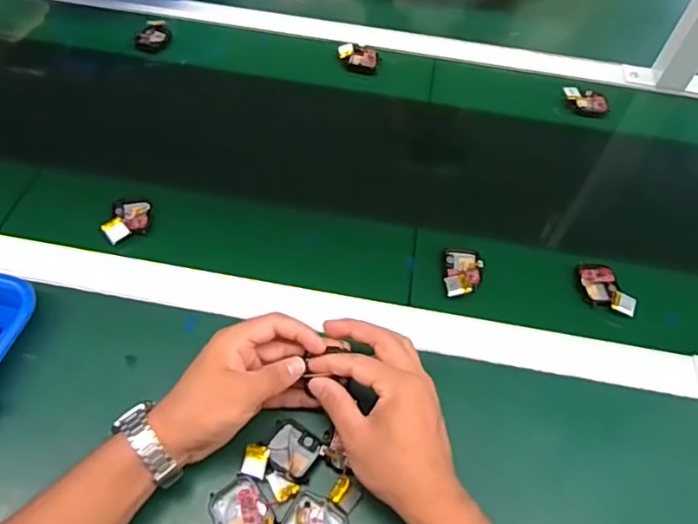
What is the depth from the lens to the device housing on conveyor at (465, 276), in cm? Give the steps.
Opposite edges: (459, 249), (459, 297)
Physical size across the line of sight ≈ 4.7 cm
Apparent size = 297 - 249 = 48 px
Focal length ≈ 560 px
Depth = focal length × physical size / apparent size = 560 × 4.7 / 48 = 54.8 cm
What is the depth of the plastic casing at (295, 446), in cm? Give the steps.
Opposite edges: (272, 436), (315, 464)
Physical size across the line of sight ≈ 4.1 cm
Apparent size = √((315 - 272)² + (464 - 436)²) = 51 px
Depth = focal length × physical size / apparent size = 560 × 4.1 / 51 = 45.0 cm
